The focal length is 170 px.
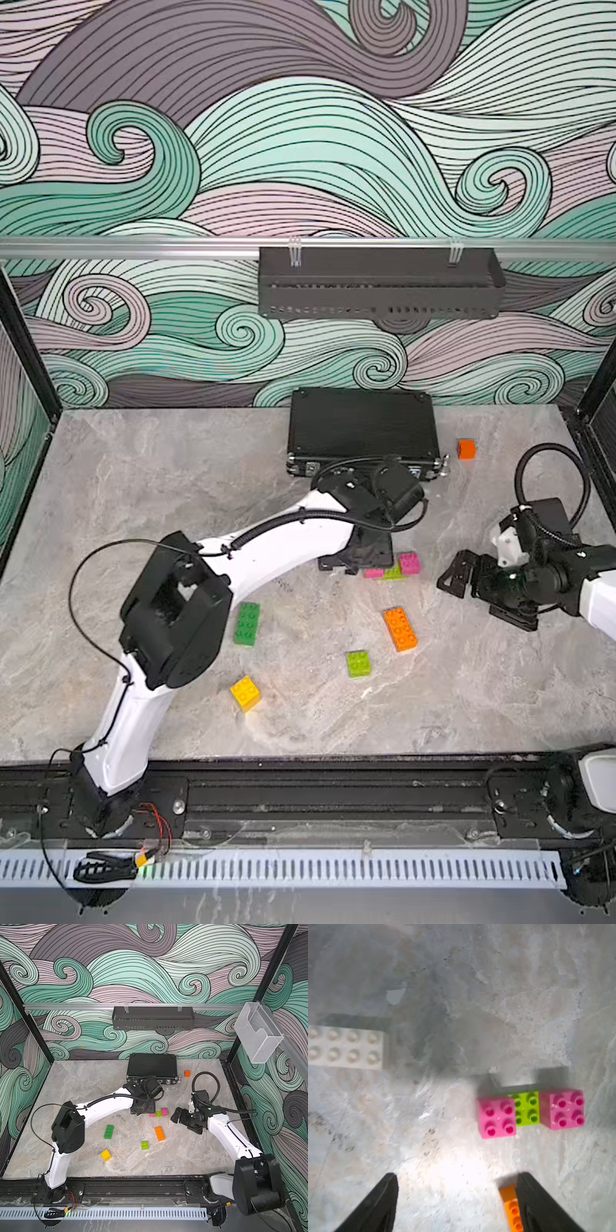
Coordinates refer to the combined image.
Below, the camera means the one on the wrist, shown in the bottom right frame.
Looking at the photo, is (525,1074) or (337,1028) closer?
(337,1028)

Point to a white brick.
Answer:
[346, 1048]

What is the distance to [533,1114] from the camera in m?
0.179

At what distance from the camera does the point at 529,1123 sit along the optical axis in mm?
182

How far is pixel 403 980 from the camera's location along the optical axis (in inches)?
6.78

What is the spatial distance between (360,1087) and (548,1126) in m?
0.192

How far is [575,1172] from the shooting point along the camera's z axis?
20.2 centimetres

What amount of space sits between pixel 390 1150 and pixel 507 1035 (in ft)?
0.555

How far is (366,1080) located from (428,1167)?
10.9cm

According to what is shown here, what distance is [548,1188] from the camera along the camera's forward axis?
0.656 feet

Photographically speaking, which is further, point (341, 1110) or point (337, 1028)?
point (341, 1110)

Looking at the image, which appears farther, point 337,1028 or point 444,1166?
point 444,1166

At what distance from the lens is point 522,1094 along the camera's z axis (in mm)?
182

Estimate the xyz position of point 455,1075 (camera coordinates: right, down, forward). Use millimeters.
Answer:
(-7, -2, 183)

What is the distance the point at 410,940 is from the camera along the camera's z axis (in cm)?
17.1

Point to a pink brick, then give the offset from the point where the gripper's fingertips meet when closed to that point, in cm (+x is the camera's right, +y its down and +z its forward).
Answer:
[496,1116], offset (3.5, -1.9, 6.5)

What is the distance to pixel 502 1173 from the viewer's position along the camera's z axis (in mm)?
194

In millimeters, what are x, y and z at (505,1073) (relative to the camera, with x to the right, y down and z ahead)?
(46, -4, 188)

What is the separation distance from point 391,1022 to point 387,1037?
0.014 meters

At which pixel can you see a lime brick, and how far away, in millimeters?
(527,1108), 182 millimeters
